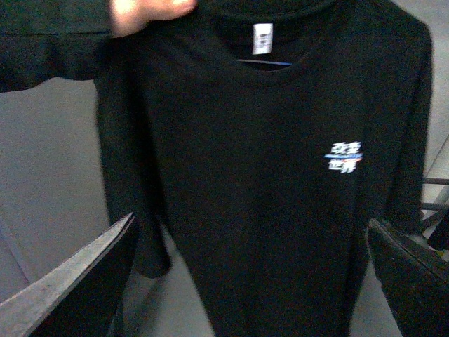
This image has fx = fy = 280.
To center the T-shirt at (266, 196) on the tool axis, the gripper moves 47 millimeters right and 147 millimeters down.
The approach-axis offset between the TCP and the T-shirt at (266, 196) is 227 millimeters.
